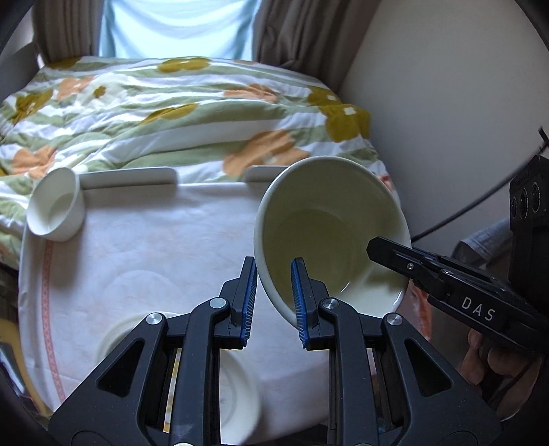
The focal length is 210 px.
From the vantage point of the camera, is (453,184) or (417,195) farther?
(417,195)

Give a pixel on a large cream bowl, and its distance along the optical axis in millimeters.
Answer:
(329,226), 160 millimeters

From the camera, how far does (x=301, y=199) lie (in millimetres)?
141

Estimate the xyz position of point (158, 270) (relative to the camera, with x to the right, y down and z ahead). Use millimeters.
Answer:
(-148, 77, 231)

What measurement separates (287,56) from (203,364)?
1401 millimetres

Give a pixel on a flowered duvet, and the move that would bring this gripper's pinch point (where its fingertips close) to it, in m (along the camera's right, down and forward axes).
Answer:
[171, 113], offset (-0.306, -0.318, 0.395)

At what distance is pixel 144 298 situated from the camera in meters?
0.207

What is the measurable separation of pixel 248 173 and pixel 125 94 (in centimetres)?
76.4

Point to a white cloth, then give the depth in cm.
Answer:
[154, 260], 23.6 cm

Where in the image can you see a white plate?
[237, 394]

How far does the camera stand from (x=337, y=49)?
0.957 m

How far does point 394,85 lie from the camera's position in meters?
0.786

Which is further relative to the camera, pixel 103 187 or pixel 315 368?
pixel 103 187

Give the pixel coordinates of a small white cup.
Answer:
(57, 213)

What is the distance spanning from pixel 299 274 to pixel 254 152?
58.0cm

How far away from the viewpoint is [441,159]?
630 millimetres

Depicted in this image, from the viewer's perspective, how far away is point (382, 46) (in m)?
0.778

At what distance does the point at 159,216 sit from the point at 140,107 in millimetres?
610

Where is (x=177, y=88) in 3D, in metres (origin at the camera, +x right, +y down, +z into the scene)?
(-0.403, -0.498, 0.700)

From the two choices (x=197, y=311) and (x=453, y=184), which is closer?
(x=197, y=311)

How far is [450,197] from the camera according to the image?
60.3 centimetres

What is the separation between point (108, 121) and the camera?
522 mm
